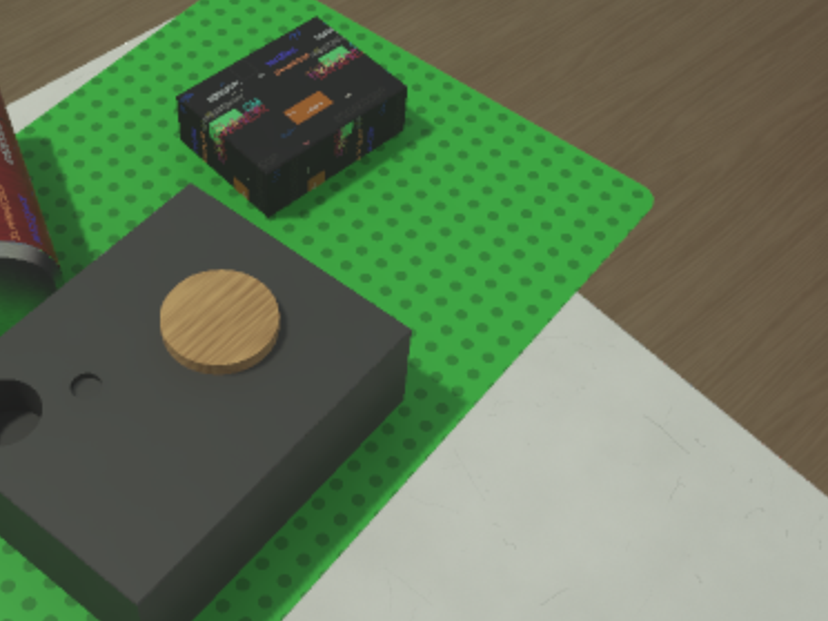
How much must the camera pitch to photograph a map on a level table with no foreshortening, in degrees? 37°.
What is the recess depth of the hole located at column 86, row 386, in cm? 0.3 cm.
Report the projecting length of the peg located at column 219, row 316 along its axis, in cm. 0.6 cm.
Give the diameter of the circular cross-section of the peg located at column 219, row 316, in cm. 4.5 cm.
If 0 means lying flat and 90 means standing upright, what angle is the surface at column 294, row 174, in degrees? 90°.
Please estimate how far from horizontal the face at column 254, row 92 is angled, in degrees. 0°.
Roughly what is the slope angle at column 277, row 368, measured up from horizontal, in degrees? 1°.
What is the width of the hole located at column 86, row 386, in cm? 1.2 cm.
